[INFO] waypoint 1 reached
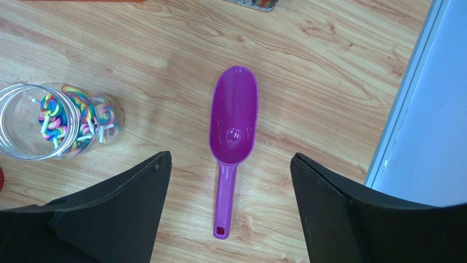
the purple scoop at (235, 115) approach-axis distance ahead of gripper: 12.9cm
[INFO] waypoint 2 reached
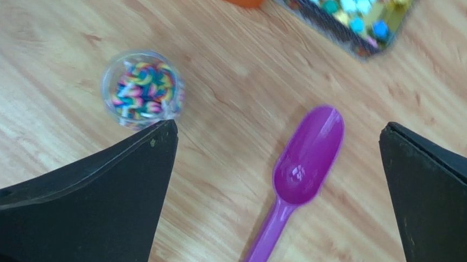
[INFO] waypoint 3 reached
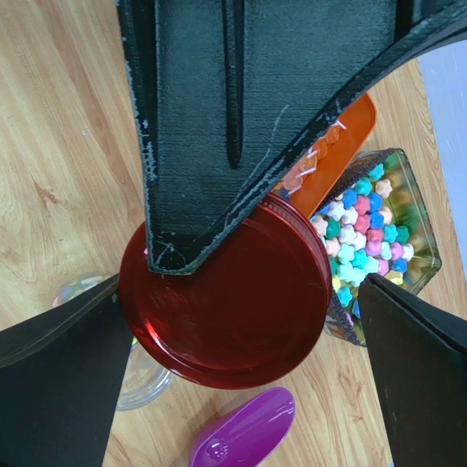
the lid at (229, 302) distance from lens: 12.1cm
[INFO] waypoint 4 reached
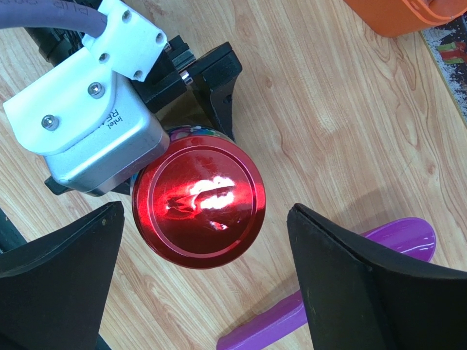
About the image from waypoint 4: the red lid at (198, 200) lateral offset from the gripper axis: 0.2cm left
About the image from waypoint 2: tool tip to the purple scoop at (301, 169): 26.5cm
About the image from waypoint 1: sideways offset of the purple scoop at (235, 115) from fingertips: 0.7cm right
